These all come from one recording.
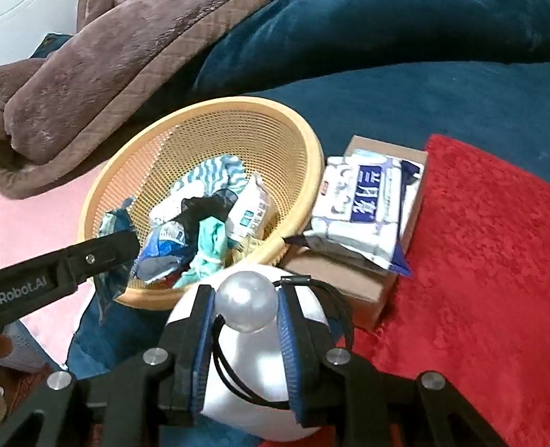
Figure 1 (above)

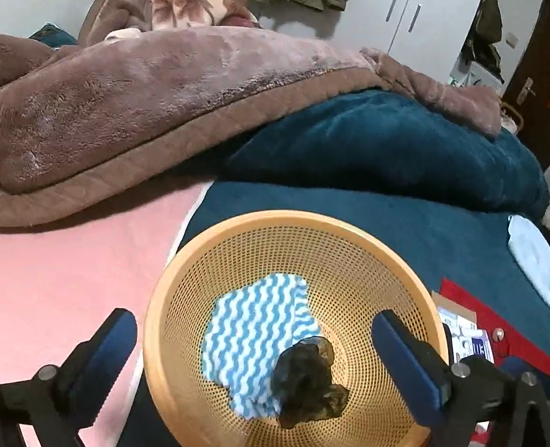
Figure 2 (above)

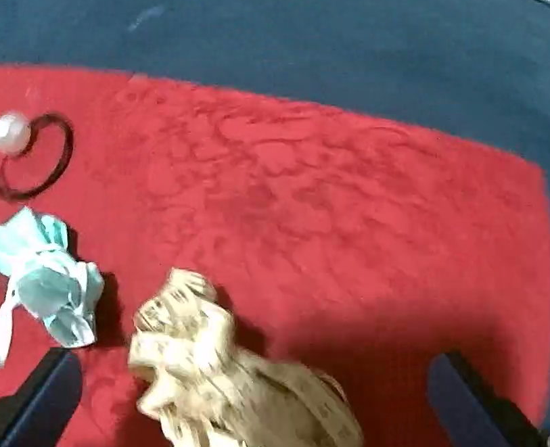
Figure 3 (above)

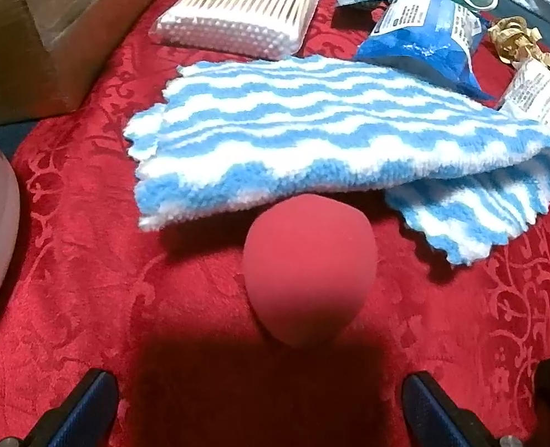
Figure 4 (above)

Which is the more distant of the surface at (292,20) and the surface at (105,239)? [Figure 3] surface at (292,20)
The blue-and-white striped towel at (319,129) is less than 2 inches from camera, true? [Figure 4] no
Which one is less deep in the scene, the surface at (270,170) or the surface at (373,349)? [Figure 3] surface at (373,349)
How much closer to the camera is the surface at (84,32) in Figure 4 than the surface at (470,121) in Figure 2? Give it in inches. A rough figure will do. 23
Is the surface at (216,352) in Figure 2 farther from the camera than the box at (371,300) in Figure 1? yes
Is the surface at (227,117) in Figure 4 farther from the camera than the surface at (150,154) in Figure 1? no
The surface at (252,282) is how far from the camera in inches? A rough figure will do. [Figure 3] 6
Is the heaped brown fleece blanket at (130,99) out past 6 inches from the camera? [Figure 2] yes
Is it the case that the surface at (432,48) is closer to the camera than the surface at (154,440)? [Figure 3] no
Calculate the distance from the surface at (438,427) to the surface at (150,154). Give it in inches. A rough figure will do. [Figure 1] 17
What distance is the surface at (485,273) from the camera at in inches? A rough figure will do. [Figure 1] 11
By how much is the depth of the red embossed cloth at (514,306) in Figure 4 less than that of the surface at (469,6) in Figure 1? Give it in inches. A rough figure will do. 12
